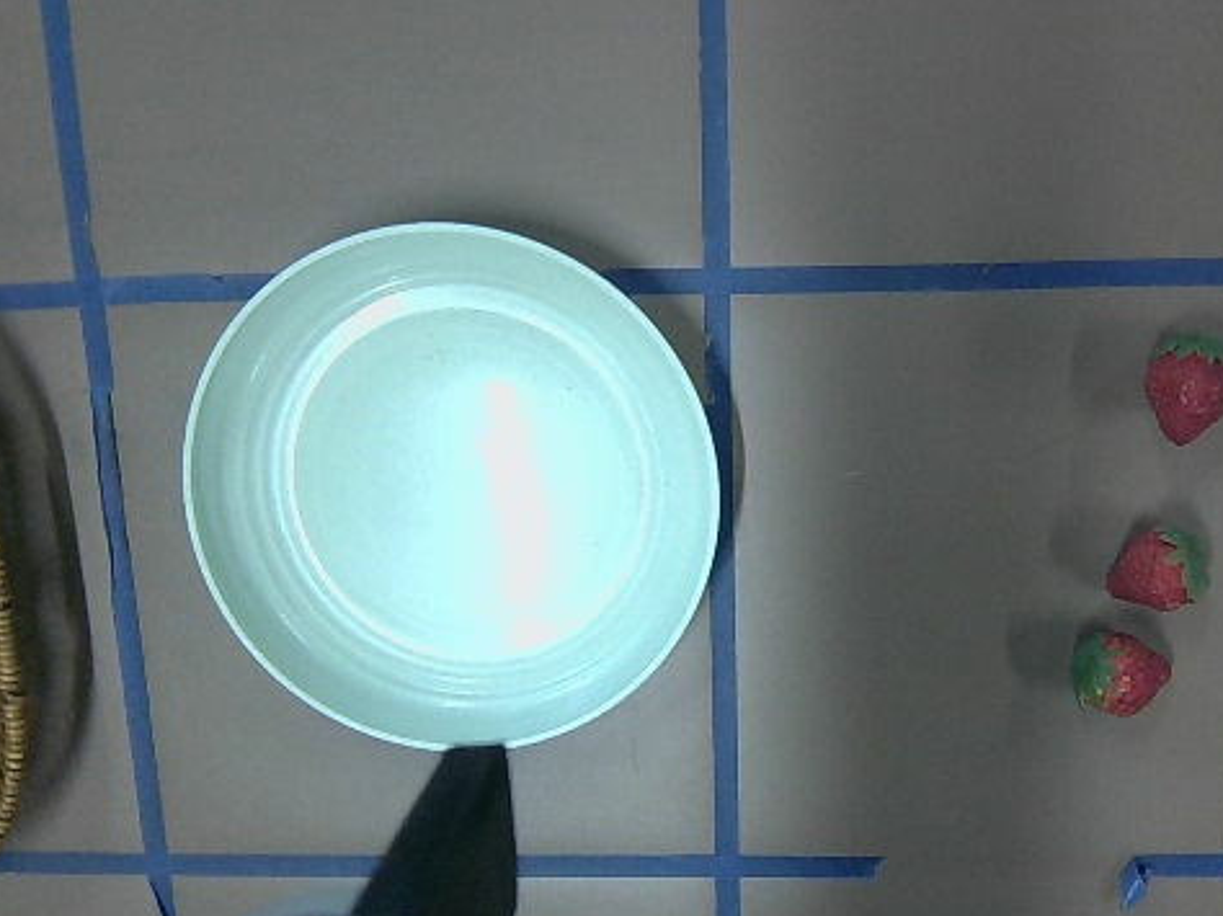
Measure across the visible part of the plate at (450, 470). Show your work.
Actual size: about 19.7 cm
Opposite edges: (184, 486), (715, 486)
Size in the image = 715 - 184 = 531 px
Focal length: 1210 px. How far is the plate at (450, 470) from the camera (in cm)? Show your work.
Distance from the camera = focal length * actual size / size in the image = 1210 * 19.7 / 531 = 44.9 cm
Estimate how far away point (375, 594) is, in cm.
46.9
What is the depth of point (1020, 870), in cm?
49.3
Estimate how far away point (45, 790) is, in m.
0.50
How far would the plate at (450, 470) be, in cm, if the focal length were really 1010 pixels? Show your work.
Distance from the camera = focal length * actual size / size in the image = 1010 * 19.7 / 531 = 37.5 cm
